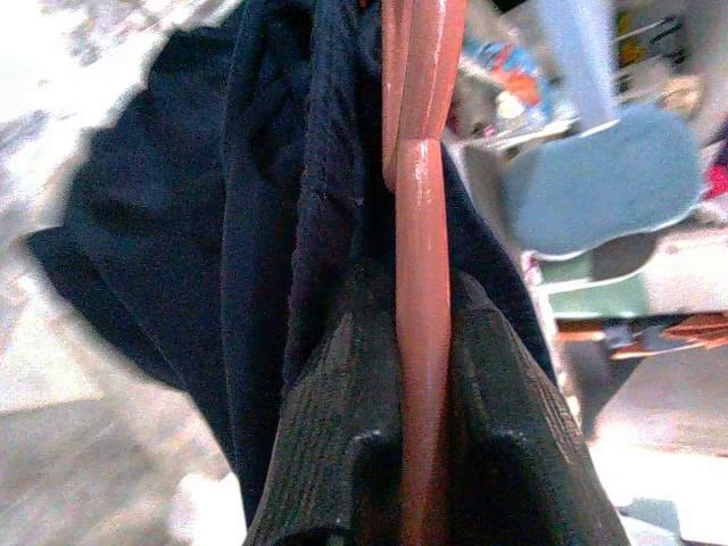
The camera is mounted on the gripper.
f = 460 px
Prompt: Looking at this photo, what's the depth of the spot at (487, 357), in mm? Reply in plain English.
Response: Depth: 64mm.

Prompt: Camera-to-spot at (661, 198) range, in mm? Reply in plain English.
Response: Around 1096mm.

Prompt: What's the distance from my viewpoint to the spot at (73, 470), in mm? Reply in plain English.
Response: Depth: 720mm.

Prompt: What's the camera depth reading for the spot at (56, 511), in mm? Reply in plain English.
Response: Roughly 697mm.

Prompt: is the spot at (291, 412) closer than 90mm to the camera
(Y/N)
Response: Y

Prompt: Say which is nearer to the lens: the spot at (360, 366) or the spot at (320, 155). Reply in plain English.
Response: The spot at (360, 366), by the look of it.

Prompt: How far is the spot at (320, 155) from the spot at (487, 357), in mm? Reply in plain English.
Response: Approximately 56mm.

